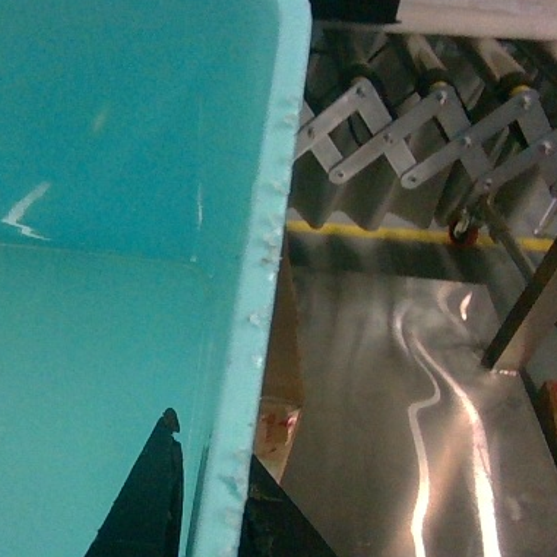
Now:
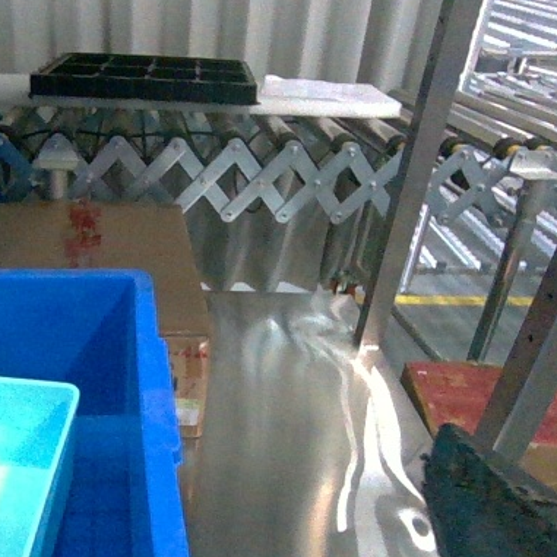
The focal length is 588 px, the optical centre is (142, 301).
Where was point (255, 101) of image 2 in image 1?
[394, 20]
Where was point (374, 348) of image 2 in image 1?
[512, 374]
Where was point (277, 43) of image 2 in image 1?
out of view
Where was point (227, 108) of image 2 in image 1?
[355, 26]
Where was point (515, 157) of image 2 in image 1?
out of view
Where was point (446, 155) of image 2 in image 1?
out of view
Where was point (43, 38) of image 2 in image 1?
out of view
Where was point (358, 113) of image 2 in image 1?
[540, 32]
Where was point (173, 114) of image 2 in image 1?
hidden
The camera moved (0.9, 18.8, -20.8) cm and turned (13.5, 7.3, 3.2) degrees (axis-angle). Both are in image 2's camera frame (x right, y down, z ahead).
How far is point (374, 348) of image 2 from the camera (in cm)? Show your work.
In image 1: (512, 374)
Lens distortion: small
Without the rotation = (512, 374) rotated by (-13.5, -7.3, -3.2) degrees = (438, 492)
Shift in y = 492 − 348 = 144 px
Pixels from centre = 492 − 301 = 191 px
Depth = (focal length × move down − pixels from centre × move ahead) / shift = (588 × 18.8 − 191 × (-20.8)) / 144 = (11054.4 − (-3972.8)) / 144 = 15027.2 / 144 = 104.4 cm
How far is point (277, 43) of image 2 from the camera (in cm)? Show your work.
In image 1: out of view, so can't triangulate
Depth by eye ≈ 162.3 cm
